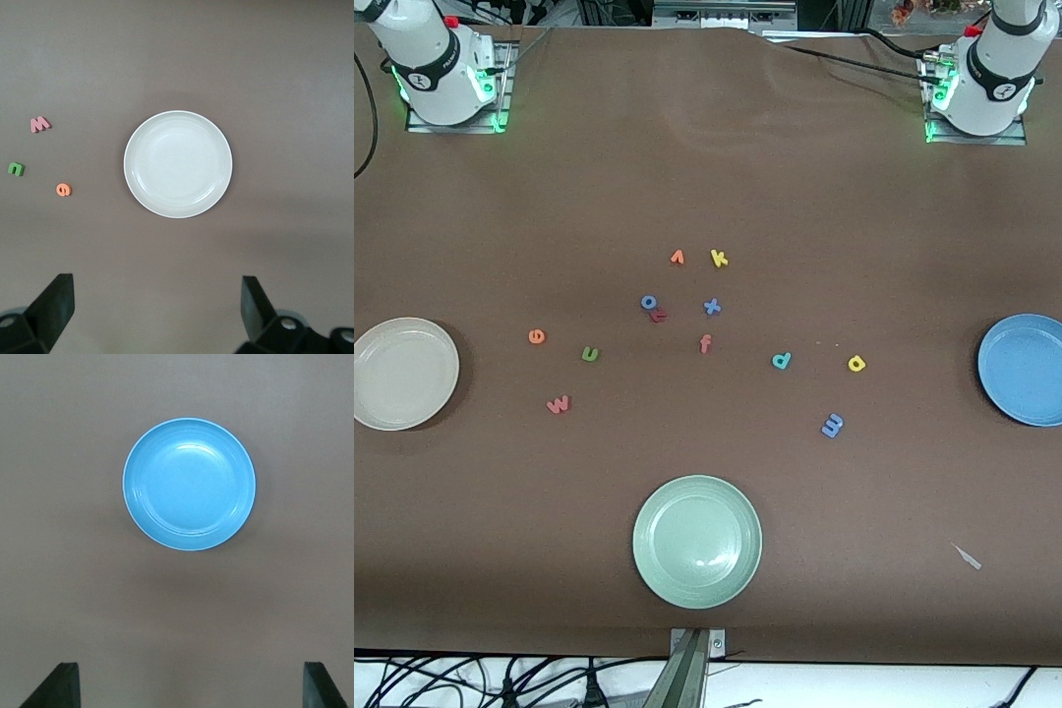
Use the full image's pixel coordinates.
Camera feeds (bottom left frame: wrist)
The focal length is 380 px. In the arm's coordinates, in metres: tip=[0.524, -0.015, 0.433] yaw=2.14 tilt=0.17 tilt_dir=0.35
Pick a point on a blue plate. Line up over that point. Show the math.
Blue plate: at (189, 483)
Spot straight below the gripper: (219, 496)
Offset right in the image ~ -0.045 m
Offset up in the image ~ 0.021 m
Image right, in the arm's axes = (cos(yaw), sin(yaw)) = (cos(2.14), sin(2.14)) = (-0.539, 0.842)
Image up, in the arm's axes = (-sin(yaw), cos(yaw)) = (-0.842, -0.539)
Move = offset right * image right + offset up * image up = -0.045 * (-0.539, 0.842) + 0.021 * (-0.842, -0.539) = (0.007, -0.049) m
Goal = tip + move = (0.524, -0.015) + (0.007, -0.049) = (0.531, -0.064) m
Distance to move = sqrt(0.007**2 + (-0.049)**2) = 0.049 m
Already lined up (within 0.02 m)? 0.049 >= 0.02, so no
